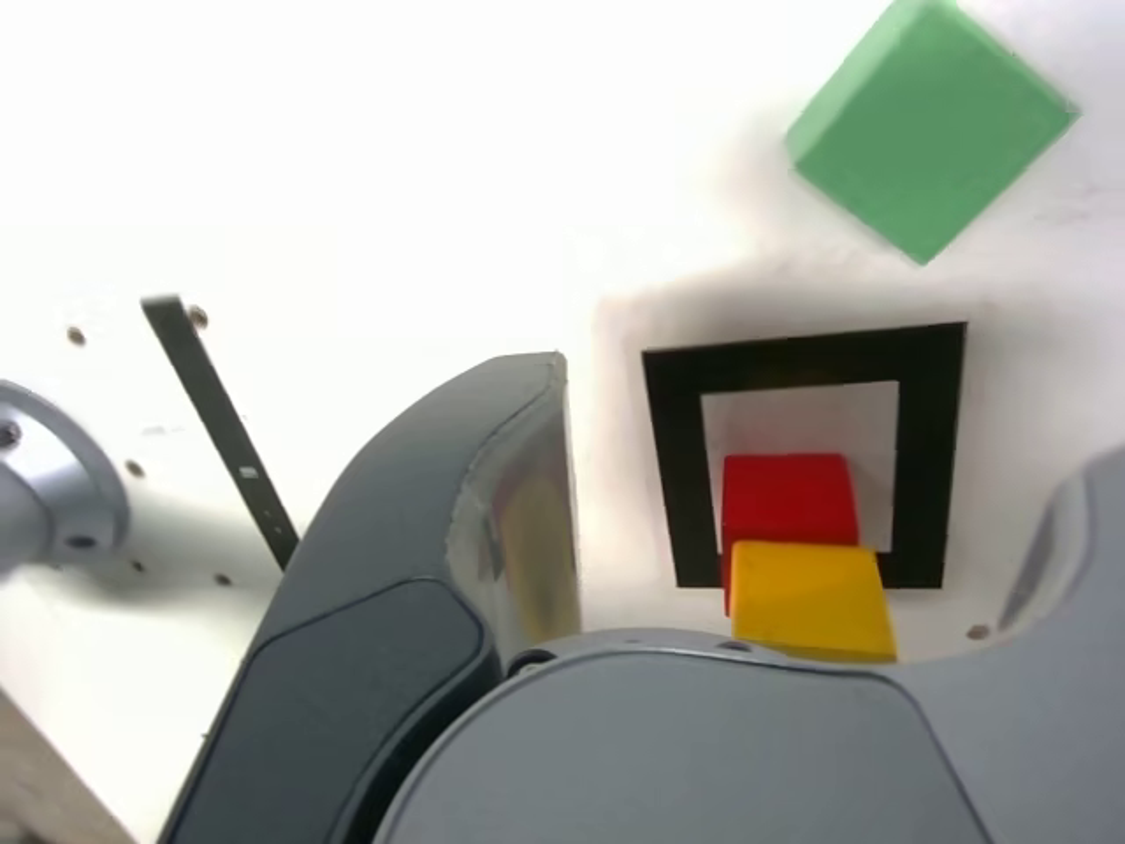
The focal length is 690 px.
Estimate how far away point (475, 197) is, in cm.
21.4
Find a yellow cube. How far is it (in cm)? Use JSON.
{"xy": [811, 602], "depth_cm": 18.7}
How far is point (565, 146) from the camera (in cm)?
20.0
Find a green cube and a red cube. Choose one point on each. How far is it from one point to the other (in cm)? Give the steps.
Green cube: pixel (927, 125), depth ≈ 14.3 cm
Red cube: pixel (790, 503), depth ≈ 21.6 cm
Offset across the image ≈ 8.8 cm
Depth offset = 21.6 - 14.3 = 7.3 cm
Total distance = √(offset across the image² + depth offset²) = √(8.8² + 7.3²) = 11.4 cm
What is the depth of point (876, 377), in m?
0.216
